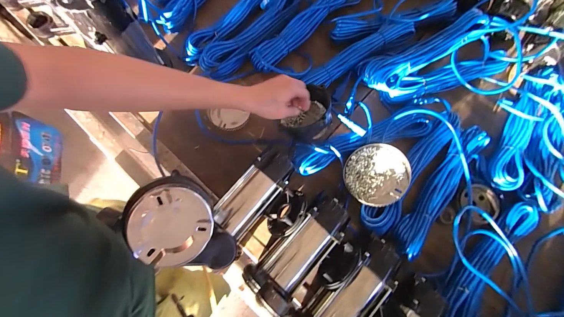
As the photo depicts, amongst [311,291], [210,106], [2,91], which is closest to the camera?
[2,91]

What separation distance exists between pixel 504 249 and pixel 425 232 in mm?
169

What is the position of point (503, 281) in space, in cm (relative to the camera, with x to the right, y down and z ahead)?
(48.5, 27.0, 55.3)

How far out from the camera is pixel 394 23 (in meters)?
0.66

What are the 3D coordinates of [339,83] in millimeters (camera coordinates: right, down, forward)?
(150, -197, 660)

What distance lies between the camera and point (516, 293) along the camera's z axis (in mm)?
533

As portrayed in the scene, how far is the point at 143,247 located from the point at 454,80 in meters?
0.77

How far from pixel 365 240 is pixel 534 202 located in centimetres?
41.1

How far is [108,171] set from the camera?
146.0 cm

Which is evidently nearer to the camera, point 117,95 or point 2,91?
point 2,91

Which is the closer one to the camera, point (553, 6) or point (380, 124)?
point (380, 124)

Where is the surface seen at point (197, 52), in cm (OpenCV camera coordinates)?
(-21.3, -26.9, 63.8)

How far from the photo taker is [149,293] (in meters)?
0.44

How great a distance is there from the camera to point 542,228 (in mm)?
592

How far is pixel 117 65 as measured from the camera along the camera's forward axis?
338mm

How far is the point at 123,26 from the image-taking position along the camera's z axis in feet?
1.50

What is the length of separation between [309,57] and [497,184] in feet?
1.81

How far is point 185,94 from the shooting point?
14.98 inches

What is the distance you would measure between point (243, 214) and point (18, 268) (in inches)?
12.66

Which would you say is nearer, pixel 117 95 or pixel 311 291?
pixel 117 95

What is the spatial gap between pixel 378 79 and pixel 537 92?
43.7 centimetres

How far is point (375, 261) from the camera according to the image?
484 mm

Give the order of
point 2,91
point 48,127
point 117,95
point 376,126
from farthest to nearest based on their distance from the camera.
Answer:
1. point 48,127
2. point 376,126
3. point 117,95
4. point 2,91
